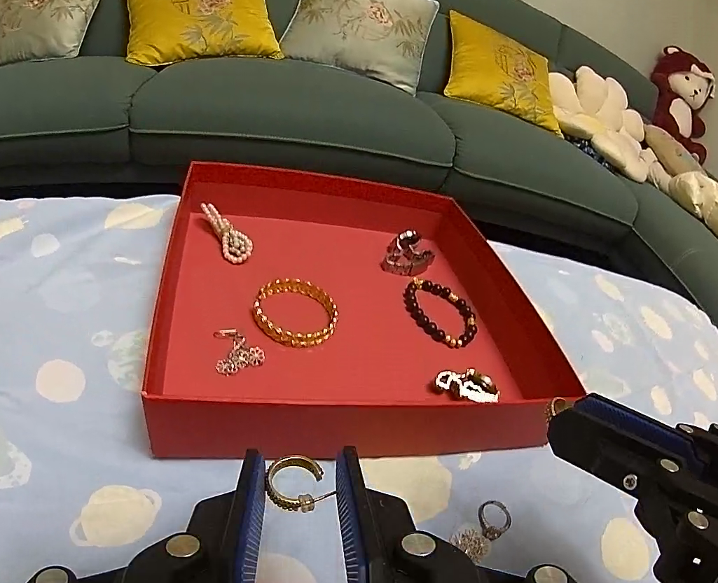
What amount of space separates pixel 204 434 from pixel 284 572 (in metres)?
0.071

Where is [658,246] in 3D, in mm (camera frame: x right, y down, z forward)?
(892, -170, 1067)

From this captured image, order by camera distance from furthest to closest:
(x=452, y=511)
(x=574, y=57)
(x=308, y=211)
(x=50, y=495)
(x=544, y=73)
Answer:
(x=574, y=57) → (x=544, y=73) → (x=308, y=211) → (x=452, y=511) → (x=50, y=495)

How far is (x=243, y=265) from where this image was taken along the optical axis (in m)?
0.315

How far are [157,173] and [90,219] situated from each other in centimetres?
59.5

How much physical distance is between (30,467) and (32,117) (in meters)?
0.847

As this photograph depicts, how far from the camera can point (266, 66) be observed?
3.168 feet

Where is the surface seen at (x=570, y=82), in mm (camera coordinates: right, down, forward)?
(832, -830, 1406)

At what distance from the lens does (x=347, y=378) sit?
255 mm

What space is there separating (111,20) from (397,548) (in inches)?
55.90

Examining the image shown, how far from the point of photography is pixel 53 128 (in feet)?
2.224

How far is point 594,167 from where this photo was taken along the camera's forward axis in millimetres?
1150

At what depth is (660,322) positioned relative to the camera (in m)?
0.483

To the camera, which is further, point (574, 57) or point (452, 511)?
point (574, 57)

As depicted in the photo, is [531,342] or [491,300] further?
[491,300]

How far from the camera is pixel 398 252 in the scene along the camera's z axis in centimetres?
37.4

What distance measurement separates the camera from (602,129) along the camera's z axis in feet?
4.438

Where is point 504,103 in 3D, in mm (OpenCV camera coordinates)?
(467, -599, 1229)

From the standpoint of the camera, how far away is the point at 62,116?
681 millimetres

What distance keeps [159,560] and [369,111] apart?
952mm

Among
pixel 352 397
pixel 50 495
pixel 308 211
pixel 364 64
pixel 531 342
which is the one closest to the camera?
pixel 50 495

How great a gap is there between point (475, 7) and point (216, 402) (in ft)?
5.512
